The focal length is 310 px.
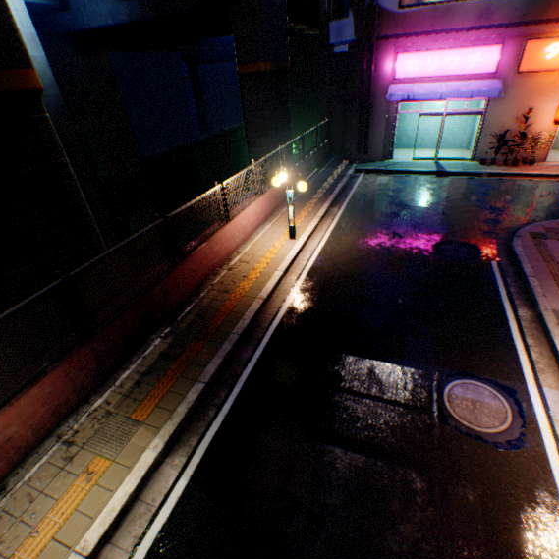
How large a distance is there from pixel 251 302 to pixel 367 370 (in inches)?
132

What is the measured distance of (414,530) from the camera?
3.95 meters

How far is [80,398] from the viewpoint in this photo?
5.73m

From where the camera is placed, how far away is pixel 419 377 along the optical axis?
19.4 ft

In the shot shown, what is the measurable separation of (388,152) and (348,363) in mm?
15943

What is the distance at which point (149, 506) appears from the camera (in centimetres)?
445

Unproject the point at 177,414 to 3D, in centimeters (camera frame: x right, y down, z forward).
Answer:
(-178, 235, 546)

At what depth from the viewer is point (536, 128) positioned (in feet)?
50.6

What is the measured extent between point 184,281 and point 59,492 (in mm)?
4719

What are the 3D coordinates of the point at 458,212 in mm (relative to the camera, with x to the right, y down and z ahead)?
(6990, -2593, 12195)

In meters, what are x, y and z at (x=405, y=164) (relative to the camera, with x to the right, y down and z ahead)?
(7.08, -6.44, 17.69)

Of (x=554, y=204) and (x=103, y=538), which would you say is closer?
(x=103, y=538)

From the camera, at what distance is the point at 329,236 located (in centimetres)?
1131

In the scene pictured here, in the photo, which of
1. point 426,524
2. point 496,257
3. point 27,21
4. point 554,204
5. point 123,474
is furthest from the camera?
point 27,21

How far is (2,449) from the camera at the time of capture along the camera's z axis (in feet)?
15.2

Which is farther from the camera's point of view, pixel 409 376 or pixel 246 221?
pixel 246 221

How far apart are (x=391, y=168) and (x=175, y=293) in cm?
1433

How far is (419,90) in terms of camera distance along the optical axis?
52.4ft

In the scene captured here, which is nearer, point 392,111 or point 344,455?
point 344,455

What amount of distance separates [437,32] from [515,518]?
18.7 m

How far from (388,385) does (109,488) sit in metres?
4.81

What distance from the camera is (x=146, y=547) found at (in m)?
4.06

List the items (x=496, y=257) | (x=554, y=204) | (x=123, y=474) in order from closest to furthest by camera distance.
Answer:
1. (x=123, y=474)
2. (x=496, y=257)
3. (x=554, y=204)
